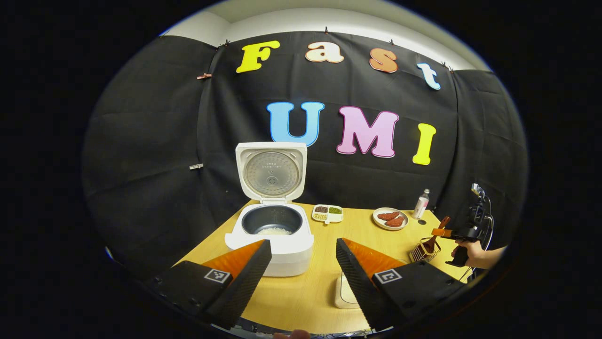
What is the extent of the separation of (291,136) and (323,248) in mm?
664

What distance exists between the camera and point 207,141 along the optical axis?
33.48 inches

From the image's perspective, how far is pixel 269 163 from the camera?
1.649 ft

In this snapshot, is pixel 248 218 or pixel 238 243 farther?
pixel 248 218

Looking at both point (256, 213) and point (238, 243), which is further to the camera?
point (256, 213)

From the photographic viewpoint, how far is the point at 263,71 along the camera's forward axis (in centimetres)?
70.8

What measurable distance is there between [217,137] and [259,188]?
0.594 meters

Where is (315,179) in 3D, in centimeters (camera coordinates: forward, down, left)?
(88.4, 4.8, -8.9)

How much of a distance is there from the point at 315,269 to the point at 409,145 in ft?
2.852

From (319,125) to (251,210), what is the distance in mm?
601

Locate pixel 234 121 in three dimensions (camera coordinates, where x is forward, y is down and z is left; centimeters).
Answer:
(82.2, -35.7, 40.8)

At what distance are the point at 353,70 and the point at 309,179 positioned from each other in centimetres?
80.5

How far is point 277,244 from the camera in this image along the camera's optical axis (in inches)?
12.66

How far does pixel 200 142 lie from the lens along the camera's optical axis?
0.829 metres

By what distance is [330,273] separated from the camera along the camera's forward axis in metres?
0.374

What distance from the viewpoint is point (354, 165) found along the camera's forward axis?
0.825 metres

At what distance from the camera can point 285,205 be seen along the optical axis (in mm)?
558

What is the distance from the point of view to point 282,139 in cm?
84.2

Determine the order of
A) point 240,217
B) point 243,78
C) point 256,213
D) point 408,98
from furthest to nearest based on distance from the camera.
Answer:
point 243,78 → point 408,98 → point 256,213 → point 240,217

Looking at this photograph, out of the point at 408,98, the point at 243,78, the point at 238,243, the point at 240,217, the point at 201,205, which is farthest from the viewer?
the point at 201,205

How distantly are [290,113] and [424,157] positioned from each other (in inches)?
35.04

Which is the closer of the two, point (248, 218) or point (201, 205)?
point (248, 218)

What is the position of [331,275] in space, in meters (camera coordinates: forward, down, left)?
(0.363, 0.371, -0.098)
